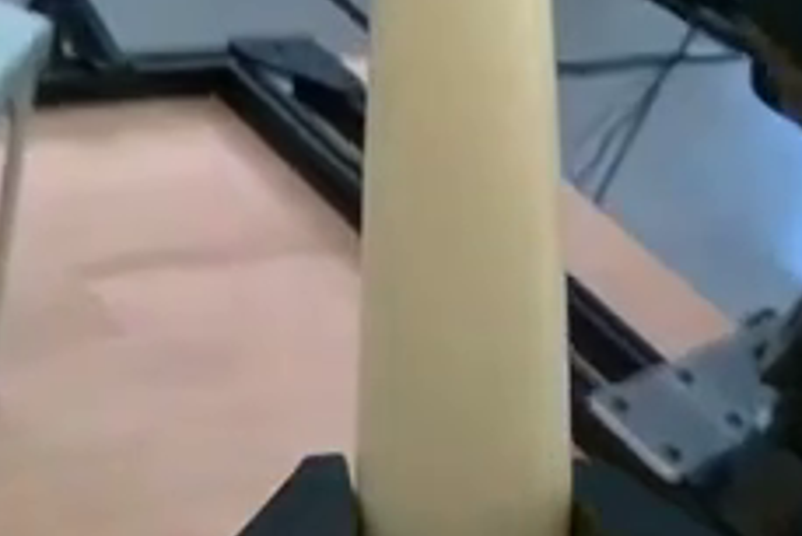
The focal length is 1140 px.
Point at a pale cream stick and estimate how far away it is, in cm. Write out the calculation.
Pixel: (464, 359)
Opposite edges: (365, 253), (558, 253)
Span in the image = 558 − 365 = 193 px
True span ≈ 1.6 cm
Depth = focal length × true span / span in the image = 1140 × 1.6 / 193 = 9.5 cm
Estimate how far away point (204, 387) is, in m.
0.455
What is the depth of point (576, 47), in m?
3.435
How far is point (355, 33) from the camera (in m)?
3.030
